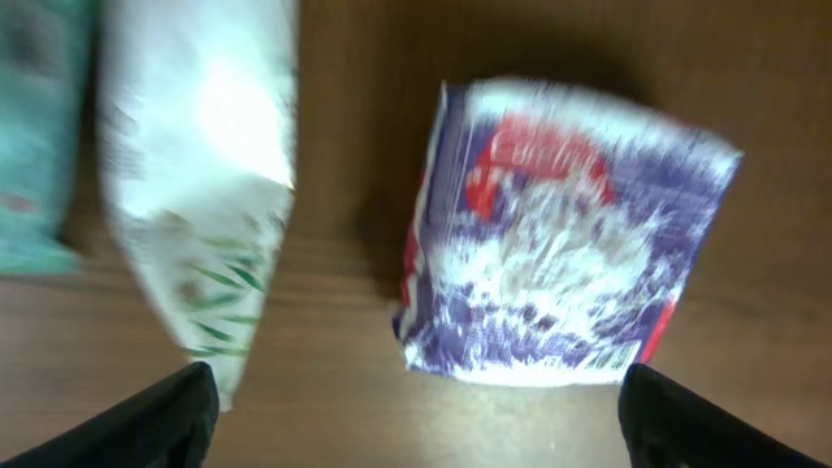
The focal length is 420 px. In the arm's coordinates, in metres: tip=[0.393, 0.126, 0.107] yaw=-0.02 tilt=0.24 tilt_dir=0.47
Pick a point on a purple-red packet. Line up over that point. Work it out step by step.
Purple-red packet: pixel (576, 183)
Spot straight below the gripper: (362, 228)
Error right in the picture ≈ 0.070 m
Error up in the picture ≈ 0.033 m
Picture right, in the arm's axes = (cos(yaw), sin(yaw)) = (cos(-0.02), sin(-0.02)) = (1.000, -0.020)
Picture up, in the arm's axes = (-sin(yaw), cos(yaw)) = (0.020, 1.000)
Move = error right × picture right + error up × picture up = 0.070 × (1.000, -0.020) + 0.033 × (0.020, 1.000) = (0.071, 0.032) m
Target = tip + move = (0.393, 0.126) + (0.071, 0.032) = (0.464, 0.158) m
Length of the move = √(0.071² + 0.032²) = 0.078 m
Already lined up (within 0.02 m)? 0.078 ≥ 0.02, so no
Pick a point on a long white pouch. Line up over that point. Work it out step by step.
Long white pouch: pixel (198, 57)
Spot straight below the gripper: (362, 228)
Error right in the picture ≈ -0.053 m
Error up in the picture ≈ 0.074 m
Picture right, in the arm's axes = (cos(yaw), sin(yaw)) = (cos(-0.02), sin(-0.02)) = (1.000, -0.020)
Picture up, in the arm's axes = (-sin(yaw), cos(yaw)) = (0.020, 1.000)
Move = error right × picture right + error up × picture up = -0.053 × (1.000, -0.020) + 0.074 × (0.020, 1.000) = (-0.052, 0.075) m
Target = tip + move = (0.393, 0.126) + (-0.052, 0.075) = (0.341, 0.201) m
Length of the move = √((-0.052)² + 0.075²) = 0.091 m
Already lined up (within 0.02 m)? 0.091 ≥ 0.02, so no
